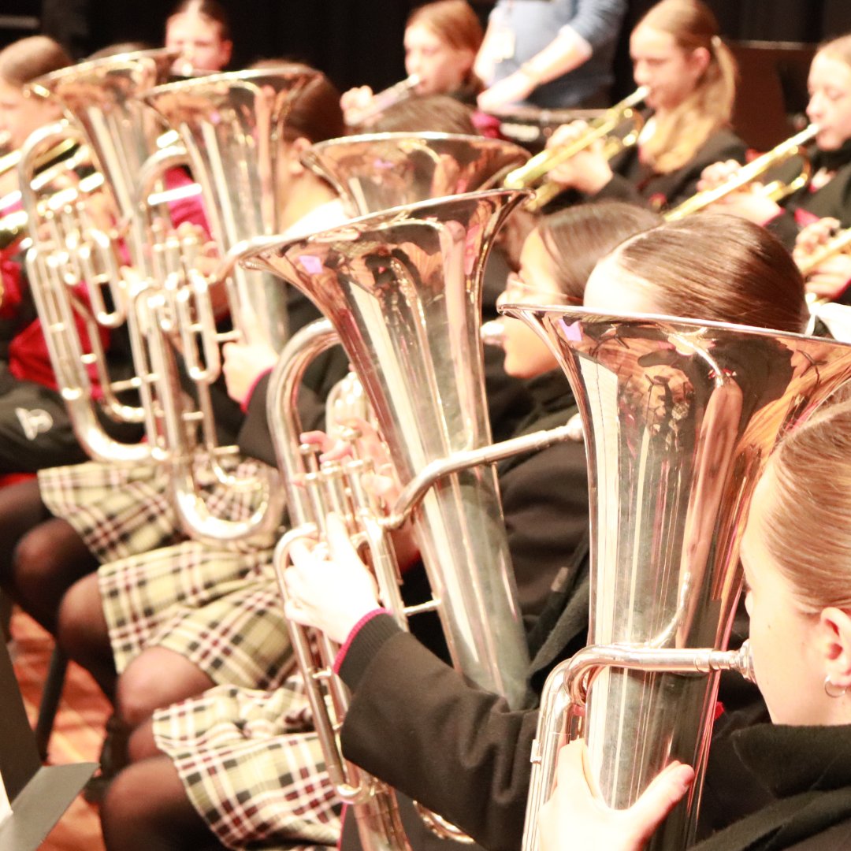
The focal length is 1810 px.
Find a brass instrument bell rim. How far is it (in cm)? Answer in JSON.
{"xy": [372, 222], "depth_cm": 163.2}
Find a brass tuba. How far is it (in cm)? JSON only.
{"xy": [89, 241], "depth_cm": 247.4}
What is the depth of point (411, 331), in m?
1.664
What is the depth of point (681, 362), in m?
1.372
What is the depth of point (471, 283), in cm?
167.4
